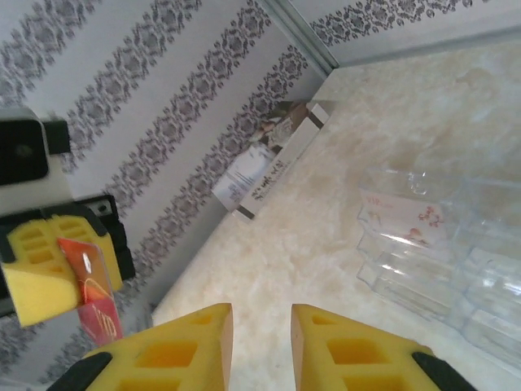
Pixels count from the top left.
Q1. In the direction the gripper is pointing, how far off is the red card in centimetres? Answer in JSON.
A1. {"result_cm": 3.6}

Q2. Is the red card positioned to the left or right of the gripper in this frame? Answer in JSON.
A2. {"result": "left"}

